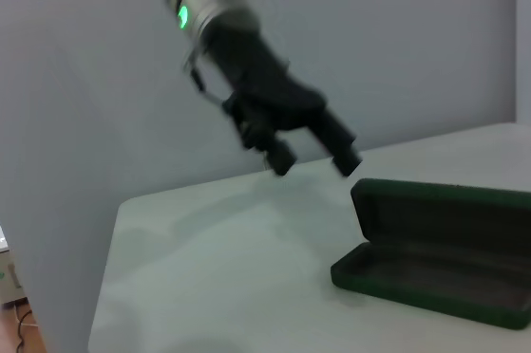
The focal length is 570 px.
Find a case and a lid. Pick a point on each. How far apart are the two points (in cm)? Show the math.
Case: pixel (448, 249), depth ~ 47.3 cm
Lid: pixel (448, 215), depth ~ 45.5 cm
Offset in the image plane ~ 2.8 cm
Depth offset = 47.3 - 45.5 = 1.8 cm
Total distance = sqrt(offset in the image plane**2 + depth offset**2) = sqrt(2.8**2 + 1.8**2) = 3.3 cm
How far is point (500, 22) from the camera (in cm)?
77.0
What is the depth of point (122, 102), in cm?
71.2
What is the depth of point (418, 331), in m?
0.412
